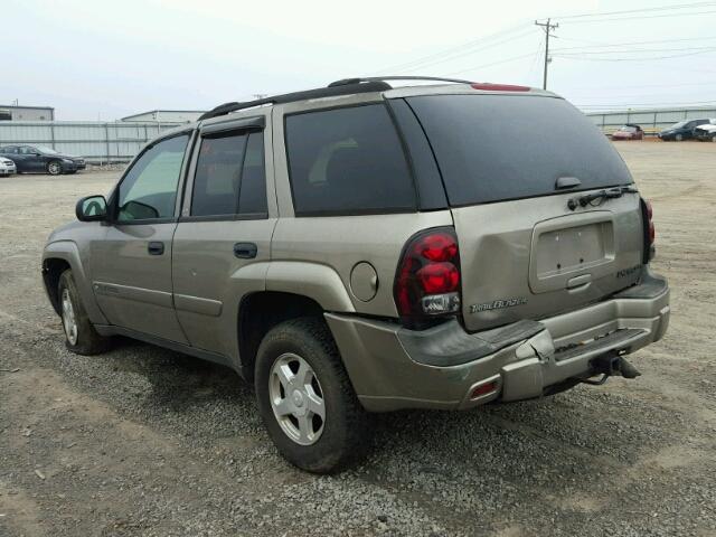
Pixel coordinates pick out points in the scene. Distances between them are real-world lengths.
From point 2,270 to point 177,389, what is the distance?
5.66m

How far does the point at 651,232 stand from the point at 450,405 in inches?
69.5

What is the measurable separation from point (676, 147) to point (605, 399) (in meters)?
34.6

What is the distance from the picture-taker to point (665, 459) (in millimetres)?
3363

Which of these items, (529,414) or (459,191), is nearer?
(459,191)

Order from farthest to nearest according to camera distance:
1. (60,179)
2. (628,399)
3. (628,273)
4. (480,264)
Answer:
(60,179) → (628,399) → (628,273) → (480,264)

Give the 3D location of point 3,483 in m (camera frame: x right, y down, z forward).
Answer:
(-1.81, 1.10, 3.33)

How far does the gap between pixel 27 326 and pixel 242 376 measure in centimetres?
351

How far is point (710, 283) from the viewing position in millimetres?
6996

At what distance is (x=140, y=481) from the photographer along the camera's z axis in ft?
10.9

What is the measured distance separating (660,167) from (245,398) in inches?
843

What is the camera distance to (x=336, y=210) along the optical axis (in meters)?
3.06

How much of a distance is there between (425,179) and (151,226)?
2174mm

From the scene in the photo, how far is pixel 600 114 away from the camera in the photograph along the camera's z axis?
54.9m

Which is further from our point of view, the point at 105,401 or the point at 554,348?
the point at 105,401

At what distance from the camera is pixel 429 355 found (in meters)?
2.64

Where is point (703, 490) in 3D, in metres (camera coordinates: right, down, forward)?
(1.62, 1.04, 3.06)

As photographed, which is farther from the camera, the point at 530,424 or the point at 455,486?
the point at 530,424

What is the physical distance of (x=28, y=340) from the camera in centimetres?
574

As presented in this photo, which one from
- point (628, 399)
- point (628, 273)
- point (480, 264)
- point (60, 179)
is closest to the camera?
point (480, 264)

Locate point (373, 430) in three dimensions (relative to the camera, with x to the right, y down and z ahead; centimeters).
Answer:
(7, 78, 315)

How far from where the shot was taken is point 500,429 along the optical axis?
3.74 meters

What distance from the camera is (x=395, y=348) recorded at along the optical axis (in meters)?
2.72
